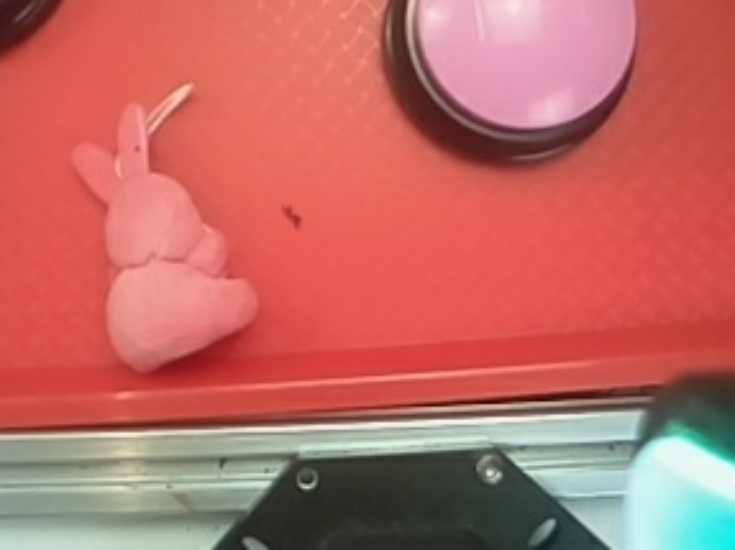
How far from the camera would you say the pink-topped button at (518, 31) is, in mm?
about 295mm
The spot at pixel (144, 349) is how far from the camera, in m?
about 0.293m
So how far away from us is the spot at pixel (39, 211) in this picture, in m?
about 0.316m
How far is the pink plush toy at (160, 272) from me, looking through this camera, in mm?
about 292mm
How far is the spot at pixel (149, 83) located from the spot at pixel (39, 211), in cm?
about 6.5cm
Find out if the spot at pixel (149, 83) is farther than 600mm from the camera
no
